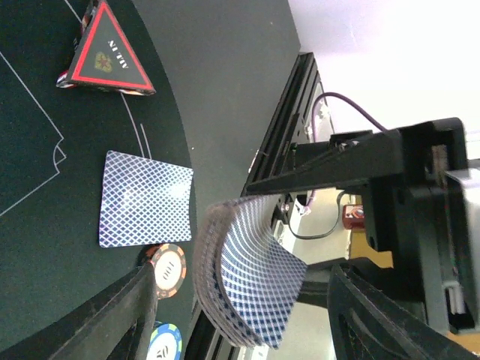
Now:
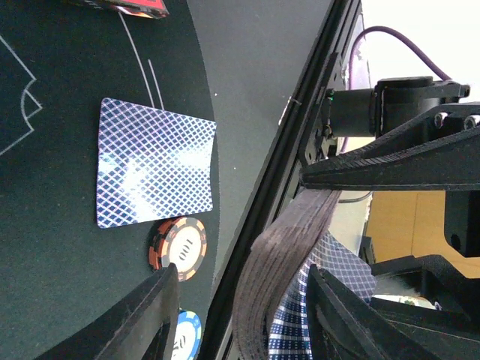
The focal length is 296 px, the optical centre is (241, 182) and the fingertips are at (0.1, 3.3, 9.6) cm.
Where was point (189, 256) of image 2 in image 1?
[171, 276]
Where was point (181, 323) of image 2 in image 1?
[163, 334]
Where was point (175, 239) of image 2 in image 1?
[160, 261]
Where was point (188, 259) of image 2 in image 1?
[170, 279]
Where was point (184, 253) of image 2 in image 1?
[167, 274]
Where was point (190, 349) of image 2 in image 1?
[172, 359]
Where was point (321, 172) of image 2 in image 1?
[259, 183]
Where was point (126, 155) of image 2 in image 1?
[122, 192]
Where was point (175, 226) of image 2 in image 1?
[159, 249]
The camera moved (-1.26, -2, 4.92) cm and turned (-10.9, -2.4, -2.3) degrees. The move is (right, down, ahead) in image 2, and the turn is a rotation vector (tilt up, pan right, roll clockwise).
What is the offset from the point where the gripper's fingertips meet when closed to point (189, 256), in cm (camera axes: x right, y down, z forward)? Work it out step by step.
Same point in image 1: (171, 276)
Lens distortion: small
Without the rotation = (171, 276) rotated by (10.9, 2.4, 2.3) degrees = (184, 214)
Disparity in y = 214 - 256 = -42 px
Pixels from centre = 214 - 182 = 32 px
Depth = (focal length * move down - pixels from centre * move ahead) / disparity = (296 * (-2) - 32 * 4.92) / (-42) = (-592 - 157.44) / (-42) = -749.44 / (-42) = 17.8 cm
Right of the camera = (x - centre x) * depth / focal length = (189 - 241) * 17.8 / 296 = -3.1 cm
Down from the camera = (y - centre y) * depth / focal length = (256 - 182) * 17.8 / 296 = 4.5 cm
From the fingertips = (right, down, depth) - fingertips = (-3.1, 4.5, 17.8) - (0.1, 3.3, 9.6) = (-3.2, 1.2, 8.2) cm
Would closing now pinch that exact spot? no
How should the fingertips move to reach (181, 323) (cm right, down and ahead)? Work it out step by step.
Same point in image 1: (163, 334)
Lens distortion: small
Without the rotation = (163, 334) rotated by (10.9, 2.4, 2.3) degrees = (177, 265)
Disparity in y = 265 - 323 = -58 px
Pixels from centre = 265 - 182 = 83 px
Depth = (focal length * move down - pixels from centre * move ahead) / disparity = (296 * (-2) - 83 * 4.92) / (-58) = (-592 - 408.36) / (-58) = -1000.36 / (-58) = 17.2 cm
Right of the camera = (x - centre x) * depth / focal length = (181 - 241) * 17.2 / 296 = -3.5 cm
Down from the camera = (y - centre y) * depth / focal length = (323 - 182) * 17.2 / 296 = 8.2 cm
From the fingertips = (right, down, depth) - fingertips = (-3.5, 8.2, 17.2) - (0.1, 3.3, 9.6) = (-3.6, 4.9, 7.6) cm
Would closing now pinch that exact spot? no
